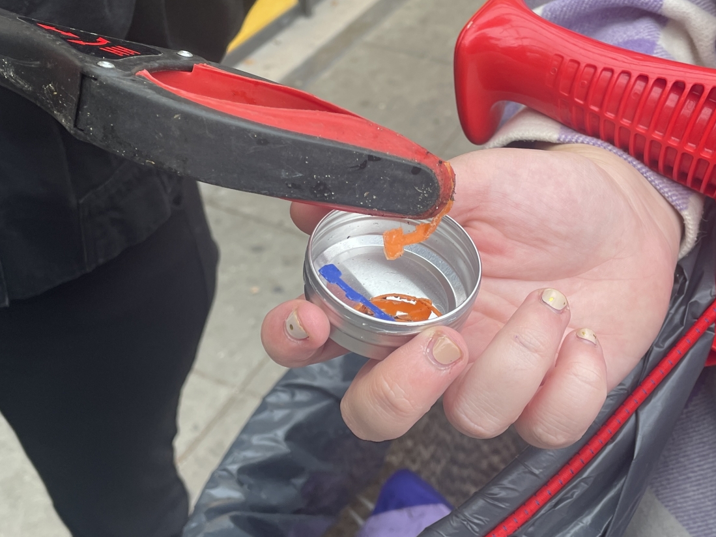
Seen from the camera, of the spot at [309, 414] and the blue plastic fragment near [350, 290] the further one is the spot at [309, 414].
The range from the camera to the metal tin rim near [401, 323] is 252mm.
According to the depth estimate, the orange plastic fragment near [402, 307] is 290mm from the camera.
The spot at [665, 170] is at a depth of 291mm.
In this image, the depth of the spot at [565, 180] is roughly 286mm.
